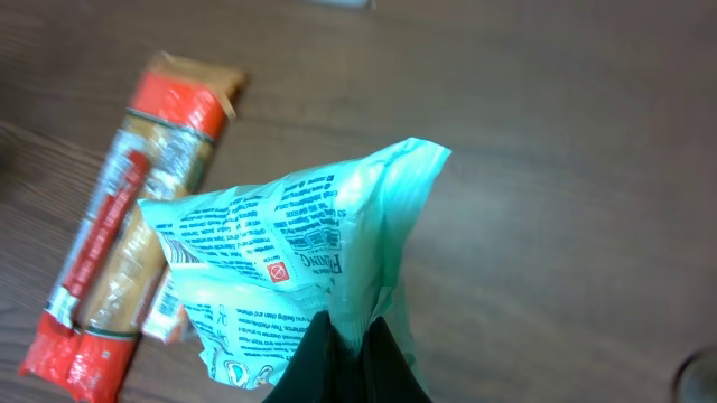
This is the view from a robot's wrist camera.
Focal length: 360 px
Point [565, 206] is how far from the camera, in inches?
Close to 10.9 inches.

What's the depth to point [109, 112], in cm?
It's roughly 36.8 centimetres from the lens.

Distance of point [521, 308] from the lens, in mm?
270 millimetres, roughly.

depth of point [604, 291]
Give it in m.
0.262 metres, roughly.

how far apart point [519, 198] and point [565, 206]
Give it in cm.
Roughly 3.4 centimetres.

